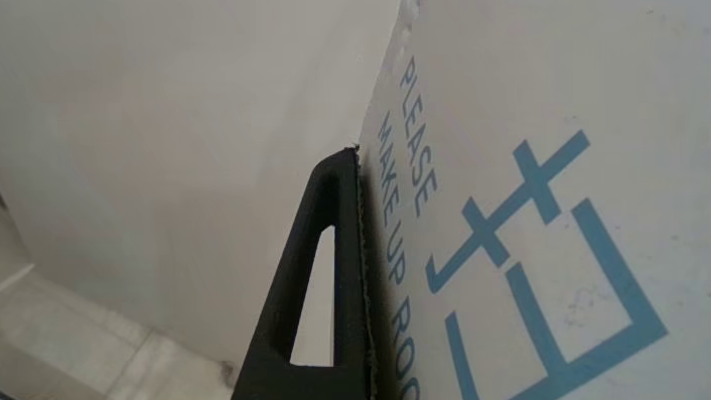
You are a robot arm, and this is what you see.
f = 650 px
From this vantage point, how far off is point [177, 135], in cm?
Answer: 47.8 cm
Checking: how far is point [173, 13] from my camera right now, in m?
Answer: 0.370 m
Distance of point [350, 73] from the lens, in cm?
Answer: 34.5 cm
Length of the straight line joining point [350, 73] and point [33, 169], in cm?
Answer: 44.7 cm
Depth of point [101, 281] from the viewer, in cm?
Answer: 84.1 cm
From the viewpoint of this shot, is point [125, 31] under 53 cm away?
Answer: Yes
